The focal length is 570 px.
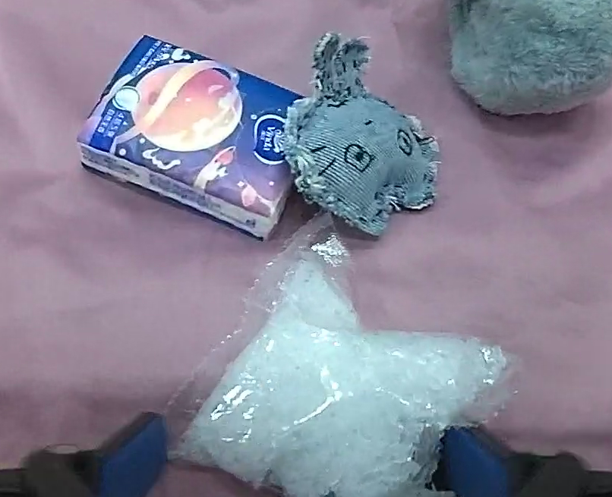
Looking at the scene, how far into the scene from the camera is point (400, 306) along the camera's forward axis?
0.18 meters

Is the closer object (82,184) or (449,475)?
(449,475)

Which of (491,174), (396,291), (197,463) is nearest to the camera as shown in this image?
(197,463)

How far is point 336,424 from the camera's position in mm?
142

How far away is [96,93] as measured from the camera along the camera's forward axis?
20.2 centimetres

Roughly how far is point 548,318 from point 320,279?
0.264ft

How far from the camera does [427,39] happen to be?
0.23m

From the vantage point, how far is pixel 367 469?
0.447 ft

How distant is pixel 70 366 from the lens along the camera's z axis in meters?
0.16

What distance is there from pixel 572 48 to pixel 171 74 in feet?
0.45

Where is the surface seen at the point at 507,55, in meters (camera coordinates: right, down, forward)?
(0.070, -0.068, 0.180)

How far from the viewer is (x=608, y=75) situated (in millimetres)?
180

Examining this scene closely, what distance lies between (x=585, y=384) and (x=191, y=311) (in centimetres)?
13.2

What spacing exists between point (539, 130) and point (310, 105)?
3.91 inches

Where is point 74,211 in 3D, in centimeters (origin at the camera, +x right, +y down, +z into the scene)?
(-7.9, -1.4, 18.3)

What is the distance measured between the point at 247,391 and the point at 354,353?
3.1 centimetres

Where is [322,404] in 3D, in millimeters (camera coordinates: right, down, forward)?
(4, 41, 145)

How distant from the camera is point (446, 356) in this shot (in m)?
0.15

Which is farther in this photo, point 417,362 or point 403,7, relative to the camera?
point 403,7

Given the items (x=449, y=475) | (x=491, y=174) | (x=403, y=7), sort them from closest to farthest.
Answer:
1. (x=449, y=475)
2. (x=491, y=174)
3. (x=403, y=7)

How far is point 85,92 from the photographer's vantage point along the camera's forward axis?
0.20m

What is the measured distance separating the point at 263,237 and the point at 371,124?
0.05m

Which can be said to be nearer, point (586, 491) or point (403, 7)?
point (586, 491)
